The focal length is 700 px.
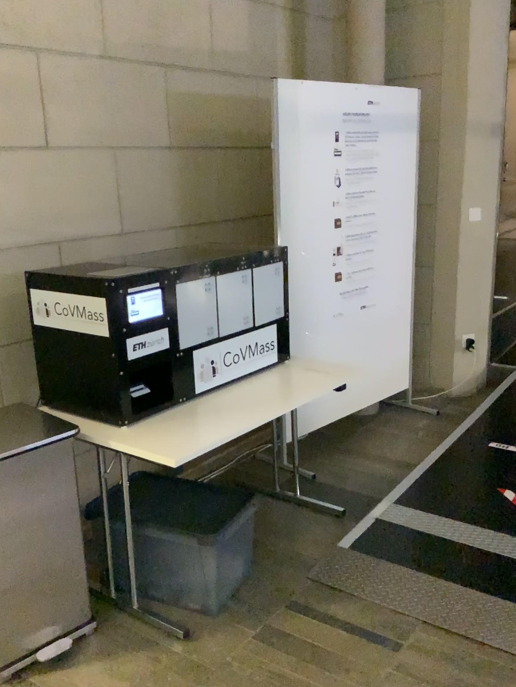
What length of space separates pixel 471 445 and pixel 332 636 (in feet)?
5.70

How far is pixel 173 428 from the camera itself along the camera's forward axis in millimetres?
2388

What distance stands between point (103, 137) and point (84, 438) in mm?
1565

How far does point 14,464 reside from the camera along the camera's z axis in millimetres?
2124

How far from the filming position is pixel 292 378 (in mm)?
2931

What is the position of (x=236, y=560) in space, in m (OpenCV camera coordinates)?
(-0.08, 0.80, 2.57)

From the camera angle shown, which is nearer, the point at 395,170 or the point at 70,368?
the point at 70,368

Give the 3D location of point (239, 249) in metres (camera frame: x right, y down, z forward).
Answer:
(-0.10, -0.52, 3.94)

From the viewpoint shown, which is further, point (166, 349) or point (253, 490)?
point (253, 490)

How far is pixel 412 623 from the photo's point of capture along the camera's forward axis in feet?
7.93

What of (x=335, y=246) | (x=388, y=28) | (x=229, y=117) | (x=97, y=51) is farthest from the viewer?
(x=388, y=28)

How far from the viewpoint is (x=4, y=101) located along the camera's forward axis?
2.82m

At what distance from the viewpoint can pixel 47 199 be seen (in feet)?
9.99

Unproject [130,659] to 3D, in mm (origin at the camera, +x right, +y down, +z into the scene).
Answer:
(-421, 1045, 2288)

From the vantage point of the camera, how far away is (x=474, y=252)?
4545 mm

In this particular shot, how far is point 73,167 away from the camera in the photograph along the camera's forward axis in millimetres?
3149

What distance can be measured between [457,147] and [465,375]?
4.83ft

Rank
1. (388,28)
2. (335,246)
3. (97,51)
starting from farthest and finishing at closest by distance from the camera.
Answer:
(388,28) → (335,246) → (97,51)

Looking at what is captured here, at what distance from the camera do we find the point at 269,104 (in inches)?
166

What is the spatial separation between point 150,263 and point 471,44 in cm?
237

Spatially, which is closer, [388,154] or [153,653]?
[153,653]

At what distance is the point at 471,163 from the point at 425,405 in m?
1.53

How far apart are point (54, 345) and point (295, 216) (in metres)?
1.52
